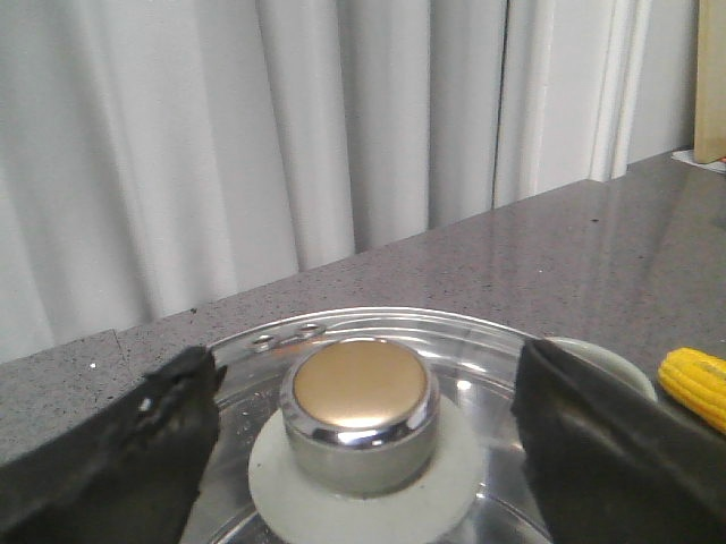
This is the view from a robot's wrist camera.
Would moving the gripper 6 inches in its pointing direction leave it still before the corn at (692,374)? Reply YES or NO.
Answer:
YES
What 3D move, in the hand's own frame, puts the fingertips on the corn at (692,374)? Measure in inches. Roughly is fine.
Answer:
9 right / 6 down / 9 forward
